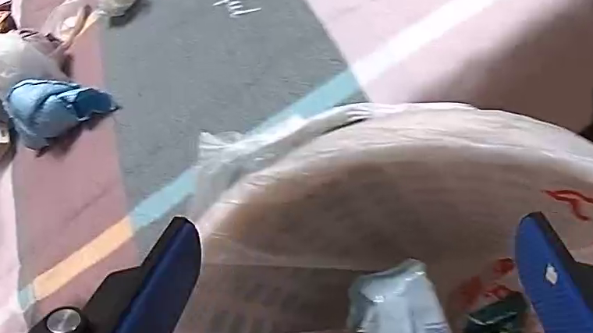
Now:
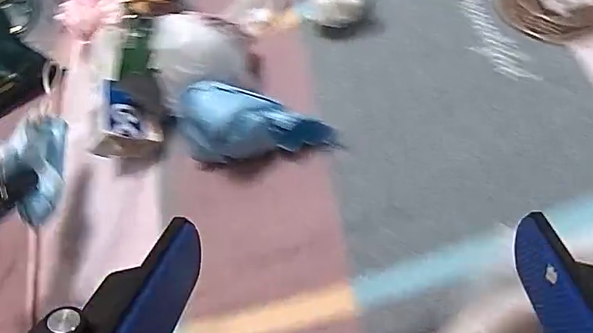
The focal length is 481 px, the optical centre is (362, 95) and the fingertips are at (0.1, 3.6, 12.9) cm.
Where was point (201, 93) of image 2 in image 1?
[16, 90]
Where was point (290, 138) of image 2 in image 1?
[81, 109]
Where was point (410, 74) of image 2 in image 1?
[169, 39]
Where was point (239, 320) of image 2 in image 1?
[63, 265]
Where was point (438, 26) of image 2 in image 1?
out of view
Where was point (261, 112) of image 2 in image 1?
[59, 94]
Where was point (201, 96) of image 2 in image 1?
[16, 92]
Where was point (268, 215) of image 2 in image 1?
[76, 178]
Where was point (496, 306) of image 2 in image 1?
[217, 205]
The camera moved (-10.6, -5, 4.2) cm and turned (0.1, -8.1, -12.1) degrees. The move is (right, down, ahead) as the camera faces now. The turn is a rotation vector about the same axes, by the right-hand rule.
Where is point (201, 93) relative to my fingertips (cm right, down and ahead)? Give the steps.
Match in image 1: (16, 90)
Lens distortion: too large to triangulate
Depth by eye ~ 27.1 cm
Right of the camera ~ -9.5 cm
Down from the camera ~ -0.1 cm
Offset = (right, down, depth) - fingertips = (-9.5, -0.1, 27.1) - (0.1, 3.6, 12.9) = (-9.6, -3.7, 14.2) cm
If I closed now, would that point be between the fingertips? no
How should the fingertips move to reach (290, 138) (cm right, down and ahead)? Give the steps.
Match in image 1: (81, 109)
Lens distortion: too large to triangulate
Depth by eye ~ 27.2 cm
Right of the camera = (x - centre x) * depth / focal length = (290 - 362) * 27.2 / 481 = -4.1 cm
Down from the camera = (y - centre y) * depth / focal length = (138 - 95) * 27.2 / 481 = 2.4 cm
Offset = (right, down, depth) - fingertips = (-4.1, 2.4, 27.2) - (0.1, 3.6, 12.9) = (-4.2, -1.2, 14.3) cm
If I closed now, would that point be between the fingertips? no
